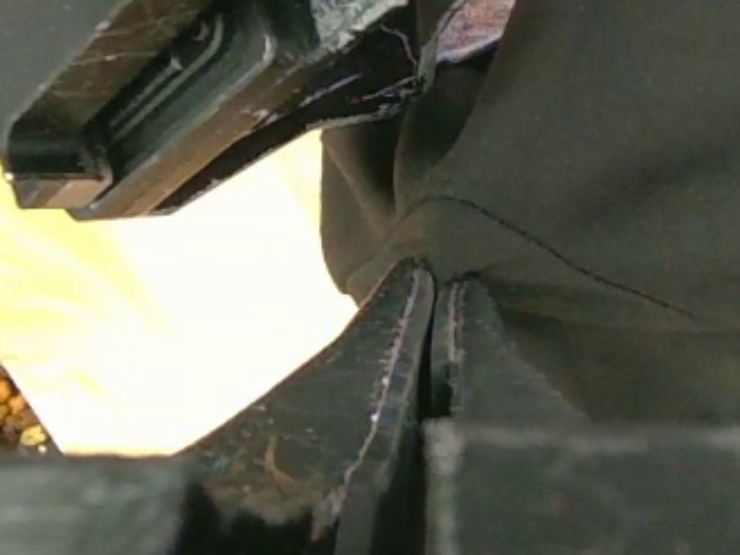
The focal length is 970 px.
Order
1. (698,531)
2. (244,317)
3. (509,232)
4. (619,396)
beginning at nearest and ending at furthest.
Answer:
(698,531) < (509,232) < (619,396) < (244,317)

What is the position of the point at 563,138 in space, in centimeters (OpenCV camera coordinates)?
(3.9, -2.8, 18.9)

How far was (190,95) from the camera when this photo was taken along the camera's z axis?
0.129 metres

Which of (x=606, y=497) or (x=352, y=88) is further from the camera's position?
(x=352, y=88)

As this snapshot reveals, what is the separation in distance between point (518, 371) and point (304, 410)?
2.3 centimetres

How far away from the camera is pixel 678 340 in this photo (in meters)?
0.209

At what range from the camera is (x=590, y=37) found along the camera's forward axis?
0.630 feet

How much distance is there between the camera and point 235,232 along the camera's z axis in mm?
267

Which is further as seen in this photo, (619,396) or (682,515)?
(619,396)

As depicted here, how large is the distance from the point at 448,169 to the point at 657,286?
4.8cm

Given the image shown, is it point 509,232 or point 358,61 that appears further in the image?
point 509,232

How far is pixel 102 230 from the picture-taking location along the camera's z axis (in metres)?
0.279

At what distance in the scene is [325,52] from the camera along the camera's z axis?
4.69 inches

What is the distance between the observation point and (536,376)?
3.87 inches

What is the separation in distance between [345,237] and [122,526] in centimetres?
20.3

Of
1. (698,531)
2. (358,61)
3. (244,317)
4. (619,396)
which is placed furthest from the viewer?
(244,317)

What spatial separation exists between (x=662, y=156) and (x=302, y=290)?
0.356 ft

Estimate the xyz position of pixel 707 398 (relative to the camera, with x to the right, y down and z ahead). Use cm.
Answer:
(7.4, 2.7, 20.9)

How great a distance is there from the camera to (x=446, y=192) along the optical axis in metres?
0.190

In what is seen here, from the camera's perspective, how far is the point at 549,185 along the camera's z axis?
0.188 meters

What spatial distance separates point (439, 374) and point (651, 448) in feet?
0.224

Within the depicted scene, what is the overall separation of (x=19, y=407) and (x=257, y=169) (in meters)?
0.102

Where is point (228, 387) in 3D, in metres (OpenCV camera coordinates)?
(-0.037, 0.029, 0.267)
